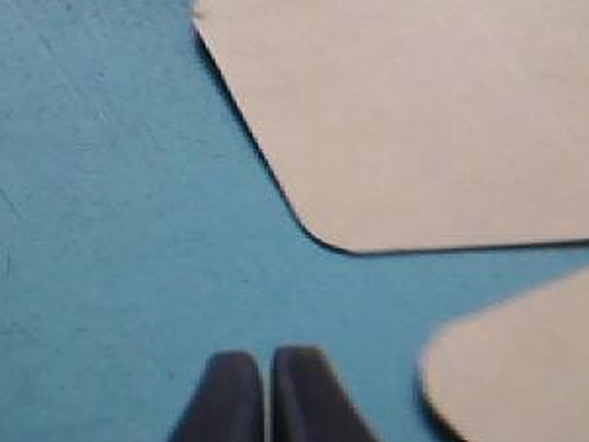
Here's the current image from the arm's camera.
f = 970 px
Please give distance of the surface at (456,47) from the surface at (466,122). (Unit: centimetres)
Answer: It's about 3.9 cm.
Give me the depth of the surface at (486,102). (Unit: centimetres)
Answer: About 34.5 cm.
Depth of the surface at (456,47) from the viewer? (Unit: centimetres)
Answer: Roughly 36.2 cm.
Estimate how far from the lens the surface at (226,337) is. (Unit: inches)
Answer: It's 11.0 in away.
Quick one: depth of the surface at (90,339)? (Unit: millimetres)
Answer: 275 mm, roughly.
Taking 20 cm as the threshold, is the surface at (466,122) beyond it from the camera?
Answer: yes
